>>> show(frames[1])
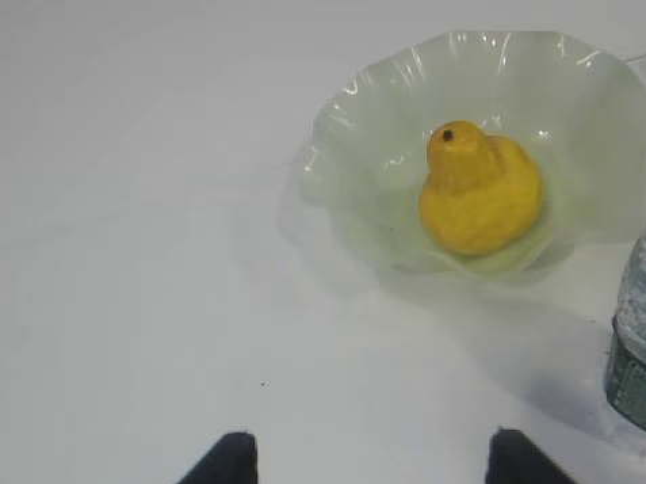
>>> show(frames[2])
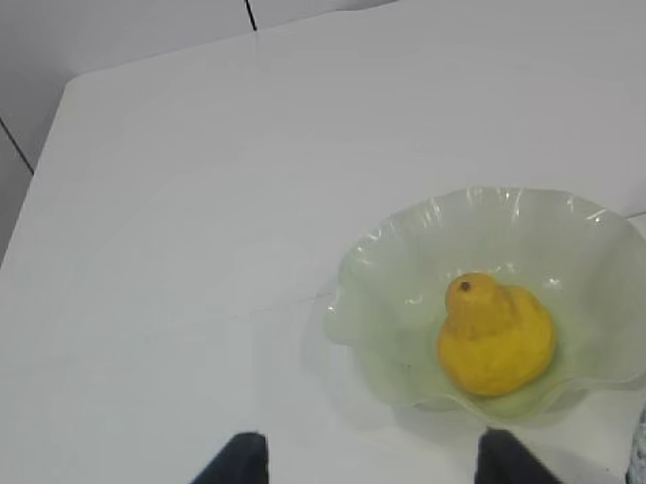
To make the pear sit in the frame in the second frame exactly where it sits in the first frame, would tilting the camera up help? no
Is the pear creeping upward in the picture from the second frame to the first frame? yes
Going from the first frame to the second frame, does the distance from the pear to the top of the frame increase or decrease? increase
